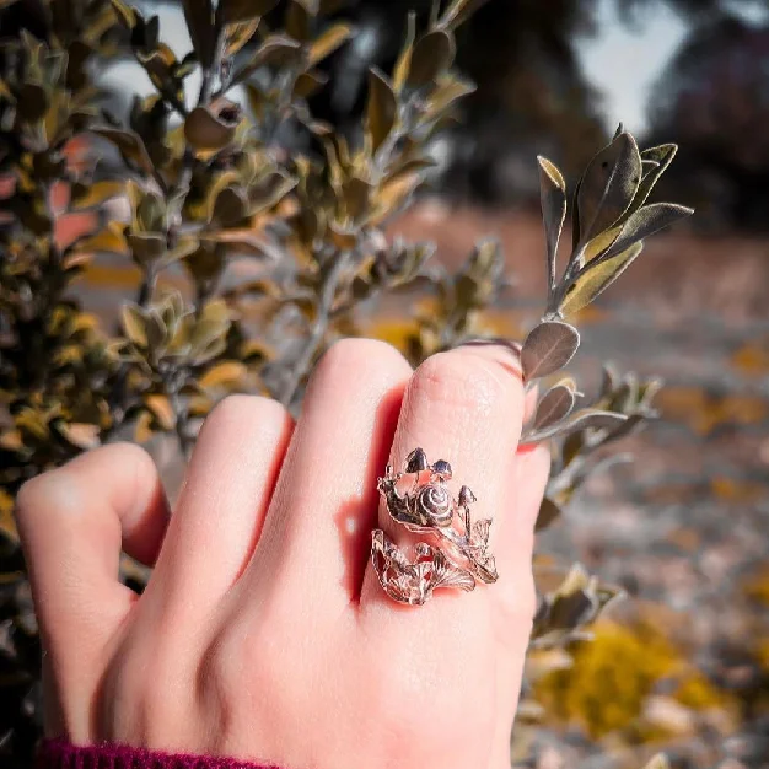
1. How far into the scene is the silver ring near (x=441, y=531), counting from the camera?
around 22 centimeters
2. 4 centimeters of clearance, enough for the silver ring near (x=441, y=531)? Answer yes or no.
yes
